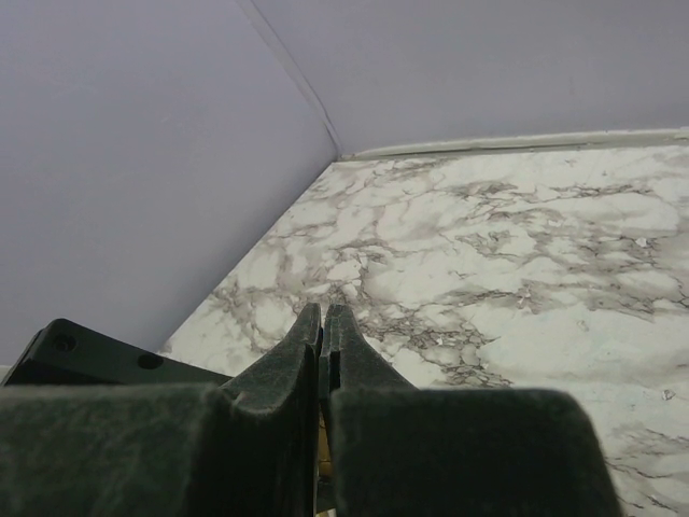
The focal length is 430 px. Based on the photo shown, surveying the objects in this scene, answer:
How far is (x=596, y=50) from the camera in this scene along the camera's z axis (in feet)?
1.524

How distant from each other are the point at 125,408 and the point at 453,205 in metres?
0.564

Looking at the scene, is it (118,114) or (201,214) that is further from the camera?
(201,214)

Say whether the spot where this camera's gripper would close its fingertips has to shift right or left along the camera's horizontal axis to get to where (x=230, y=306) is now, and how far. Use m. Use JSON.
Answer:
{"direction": "left", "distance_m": 0.177}

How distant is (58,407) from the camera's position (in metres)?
0.033

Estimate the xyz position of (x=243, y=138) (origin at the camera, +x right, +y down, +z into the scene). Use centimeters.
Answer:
(-18.7, -22.2, 76.9)

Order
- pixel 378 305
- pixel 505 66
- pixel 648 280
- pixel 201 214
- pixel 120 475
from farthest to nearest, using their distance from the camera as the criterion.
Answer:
pixel 201 214, pixel 505 66, pixel 378 305, pixel 648 280, pixel 120 475

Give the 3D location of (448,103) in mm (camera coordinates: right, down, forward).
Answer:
(156, -239, 646)

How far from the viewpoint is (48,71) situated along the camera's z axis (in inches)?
22.56

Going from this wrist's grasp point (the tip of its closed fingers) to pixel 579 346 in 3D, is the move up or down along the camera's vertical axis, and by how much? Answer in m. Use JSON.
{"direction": "down", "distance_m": 0.052}

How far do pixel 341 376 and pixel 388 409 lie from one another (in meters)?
0.052

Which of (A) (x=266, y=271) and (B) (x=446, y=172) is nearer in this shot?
(B) (x=446, y=172)

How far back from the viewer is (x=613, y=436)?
28.9 centimetres

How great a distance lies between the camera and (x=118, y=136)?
63.9 cm

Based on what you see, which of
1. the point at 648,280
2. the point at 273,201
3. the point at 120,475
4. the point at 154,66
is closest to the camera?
the point at 120,475

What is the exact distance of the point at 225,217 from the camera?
77.0 cm

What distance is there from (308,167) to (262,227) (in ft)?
0.527

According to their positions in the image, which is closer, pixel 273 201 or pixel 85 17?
pixel 85 17

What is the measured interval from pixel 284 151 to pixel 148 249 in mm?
314

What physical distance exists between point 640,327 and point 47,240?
2.353 ft

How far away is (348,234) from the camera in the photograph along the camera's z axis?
2.123 feet

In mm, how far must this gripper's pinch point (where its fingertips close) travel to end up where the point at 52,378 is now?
108

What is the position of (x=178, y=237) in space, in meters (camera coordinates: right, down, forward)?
(-0.287, -0.039, 0.720)

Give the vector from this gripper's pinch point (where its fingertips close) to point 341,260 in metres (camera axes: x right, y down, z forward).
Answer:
(0.000, -0.019, 0.459)

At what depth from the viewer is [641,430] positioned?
0.283 m

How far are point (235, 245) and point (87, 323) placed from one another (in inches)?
10.63

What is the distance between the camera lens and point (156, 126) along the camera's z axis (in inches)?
26.44
